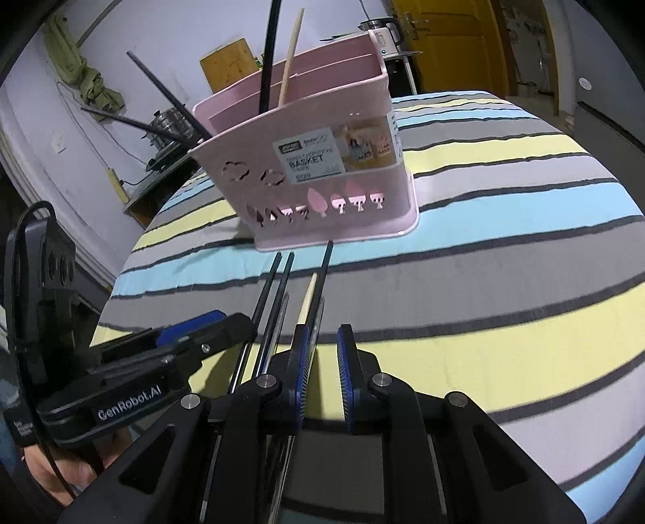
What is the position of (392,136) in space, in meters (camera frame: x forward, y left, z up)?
(0.121, -0.040, 0.075)

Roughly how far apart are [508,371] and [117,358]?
233 millimetres

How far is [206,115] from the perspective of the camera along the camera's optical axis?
161 millimetres

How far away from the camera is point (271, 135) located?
0.423 feet

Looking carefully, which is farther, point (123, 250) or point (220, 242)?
point (123, 250)

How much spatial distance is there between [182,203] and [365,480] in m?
0.48

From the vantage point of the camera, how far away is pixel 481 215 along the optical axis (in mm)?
150

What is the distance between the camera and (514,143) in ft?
0.59

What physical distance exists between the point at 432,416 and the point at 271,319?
12.6 centimetres

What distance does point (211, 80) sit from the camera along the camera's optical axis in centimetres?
107.2

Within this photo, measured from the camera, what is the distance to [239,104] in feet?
0.50

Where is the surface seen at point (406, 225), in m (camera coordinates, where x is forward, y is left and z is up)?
(0.168, -0.061, 0.032)

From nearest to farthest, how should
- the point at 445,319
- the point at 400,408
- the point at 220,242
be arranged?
the point at 400,408, the point at 445,319, the point at 220,242

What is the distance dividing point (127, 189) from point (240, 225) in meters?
1.43

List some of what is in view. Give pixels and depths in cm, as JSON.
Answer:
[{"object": "pink utensil basket", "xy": [319, 173], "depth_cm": 14.8}]

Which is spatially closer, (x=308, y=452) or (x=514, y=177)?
(x=308, y=452)

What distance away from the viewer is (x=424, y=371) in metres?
0.11

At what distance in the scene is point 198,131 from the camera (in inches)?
6.17
